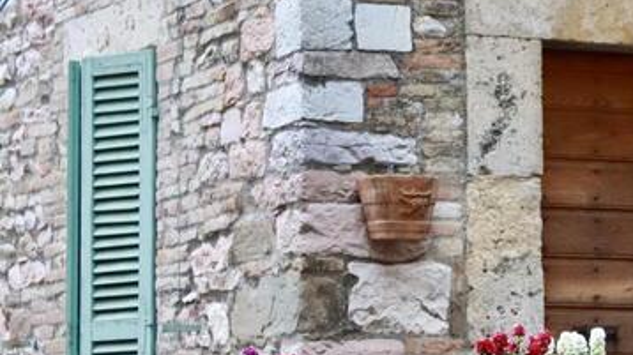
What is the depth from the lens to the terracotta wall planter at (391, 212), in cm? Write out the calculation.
Edge pixels: (396, 174), (396, 261)
Real size across the view ≈ 30.5 cm
Apparent size = 261 − 174 = 87 px
Focal length ≈ 3010 px
Distance from the camera = focal length × real size / apparent size = 3010 × 30.5 / 87 = 1055.2 cm
